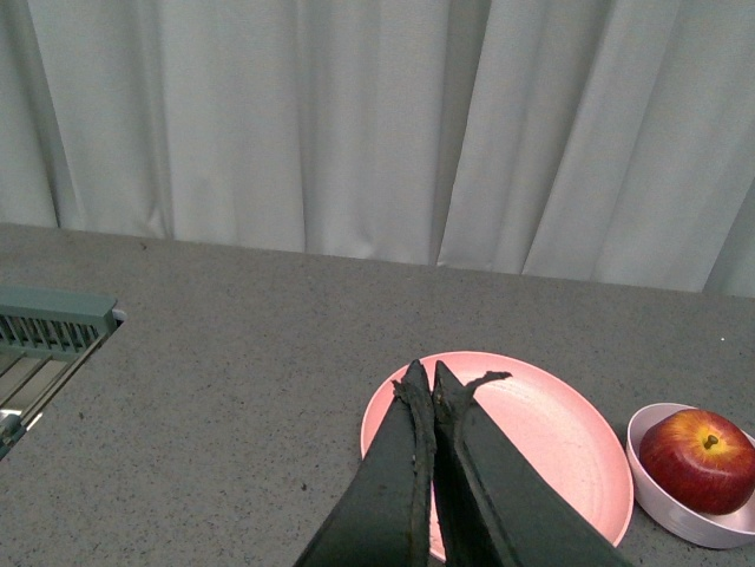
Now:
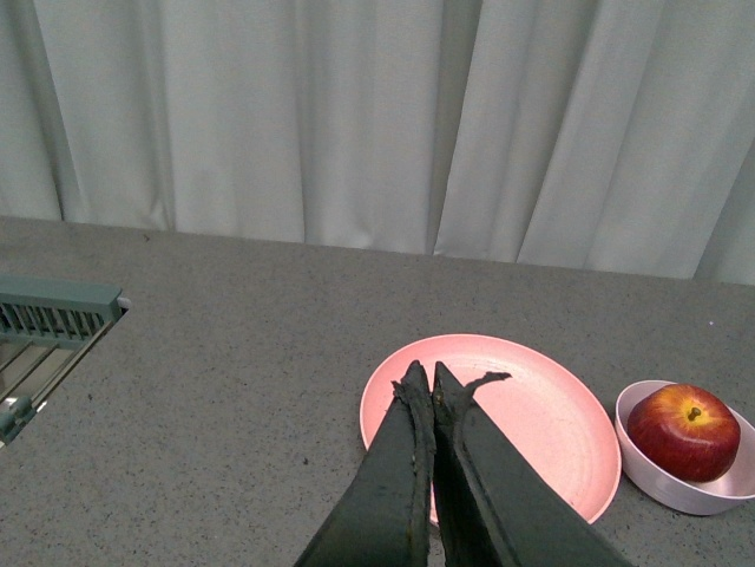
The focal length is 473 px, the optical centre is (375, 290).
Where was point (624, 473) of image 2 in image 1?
[637, 503]
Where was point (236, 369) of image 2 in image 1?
[233, 386]
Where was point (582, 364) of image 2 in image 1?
[590, 382]
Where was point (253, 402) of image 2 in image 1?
[250, 422]
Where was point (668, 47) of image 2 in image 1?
[680, 56]
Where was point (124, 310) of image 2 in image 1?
[119, 322]
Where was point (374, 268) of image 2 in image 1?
[376, 279]
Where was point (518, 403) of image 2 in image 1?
[525, 424]
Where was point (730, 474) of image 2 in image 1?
[748, 507]
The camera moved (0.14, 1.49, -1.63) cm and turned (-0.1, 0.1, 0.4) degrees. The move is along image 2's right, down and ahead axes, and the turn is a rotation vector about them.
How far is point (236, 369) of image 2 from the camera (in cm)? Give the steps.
In image 1: (233, 386)
Lens distortion: small
Corrected for the turn = (233, 386) rotated by (0.1, -0.1, -0.4) degrees = (233, 386)
Shift in y = 386 - 369 = 17 px
Pixels from centre = 386 - 290 = 96 px
Depth = (focal length * move down - pixels from centre * move ahead) / shift = (473 * 1.49 - 96 * (-1.63)) / 17 = (704.77 - (-156.48)) / 17 = 861.25 / 17 = 50.7 cm
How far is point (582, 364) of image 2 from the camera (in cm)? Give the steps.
In image 1: (590, 382)
Lens distortion: small
Corrected for the turn = (590, 382) rotated by (0.1, -0.1, -0.4) degrees = (590, 380)
Shift in y = 380 - 364 = 16 px
Pixels from centre = 380 - 290 = 90 px
Depth = (focal length * move down - pixels from centre * move ahead) / shift = (473 * 1.49 - 90 * (-1.63)) / 16 = (704.77 - (-146.7)) / 16 = 851.47 / 16 = 53.2 cm
